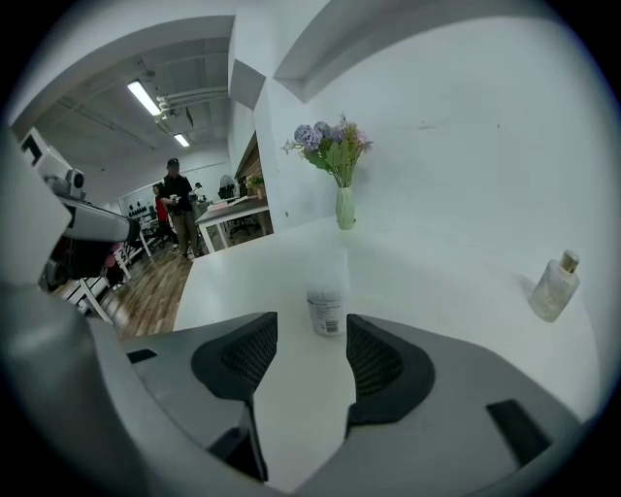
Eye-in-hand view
the spot at (232, 230) compared to the spot at (350, 193), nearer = The spot at (350, 193)
the spot at (318, 222) z-depth = 21 inches
depth to the spot at (396, 130) = 12 inches
nearer the camera, the spot at (252, 310) or the spot at (423, 154) = The spot at (252, 310)
